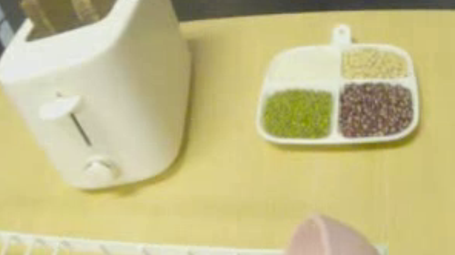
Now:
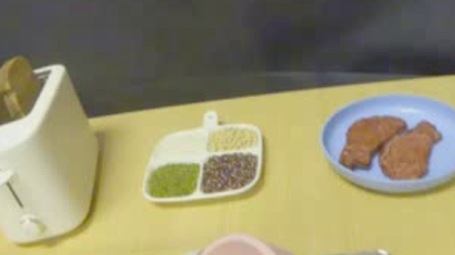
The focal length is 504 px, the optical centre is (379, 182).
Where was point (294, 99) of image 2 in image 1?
[449, 20]
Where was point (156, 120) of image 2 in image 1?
[267, 30]
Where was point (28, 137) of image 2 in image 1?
[102, 51]
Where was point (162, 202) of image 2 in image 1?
[284, 143]
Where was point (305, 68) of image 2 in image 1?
out of view
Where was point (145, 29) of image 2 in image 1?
out of view
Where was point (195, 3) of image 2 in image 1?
out of view
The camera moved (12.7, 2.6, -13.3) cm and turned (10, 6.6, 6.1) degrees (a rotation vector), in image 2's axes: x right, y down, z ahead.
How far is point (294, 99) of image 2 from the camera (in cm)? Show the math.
Match in image 1: (449, 20)
Lens distortion: too large to triangulate
Depth by eye ≈ 82.0 cm
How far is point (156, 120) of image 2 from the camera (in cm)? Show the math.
Match in image 1: (267, 30)
Lens distortion: too large to triangulate
Depth by eye ≈ 79.1 cm
